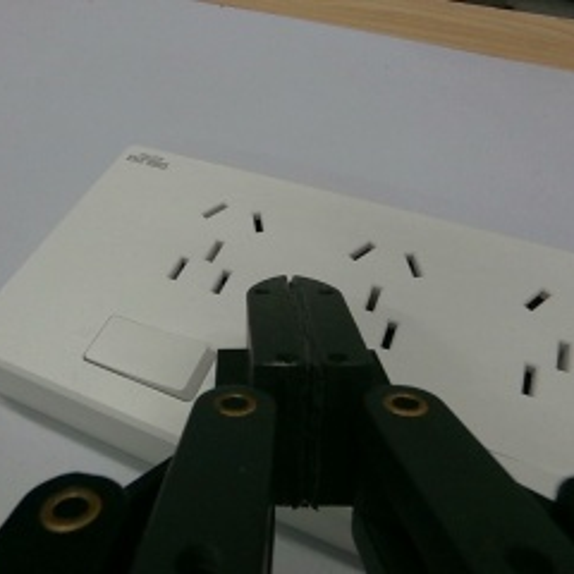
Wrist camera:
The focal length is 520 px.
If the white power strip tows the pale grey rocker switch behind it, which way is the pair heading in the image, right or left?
right
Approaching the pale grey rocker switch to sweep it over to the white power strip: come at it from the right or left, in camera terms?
left
